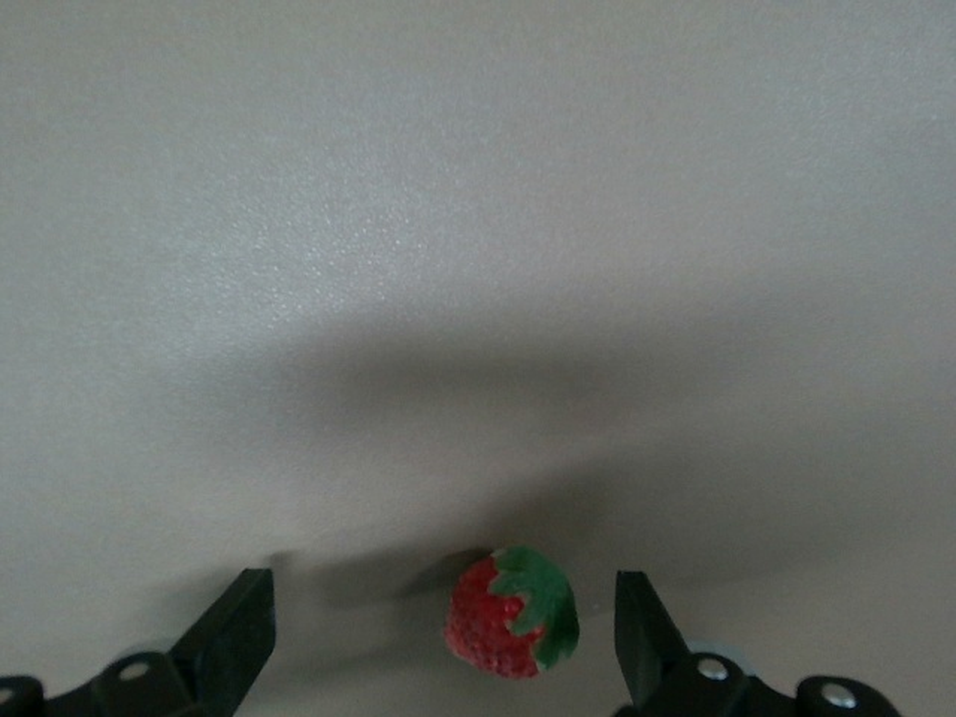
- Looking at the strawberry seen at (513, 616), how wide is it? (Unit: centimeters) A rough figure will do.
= 3
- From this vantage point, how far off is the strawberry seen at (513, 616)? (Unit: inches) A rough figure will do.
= 5
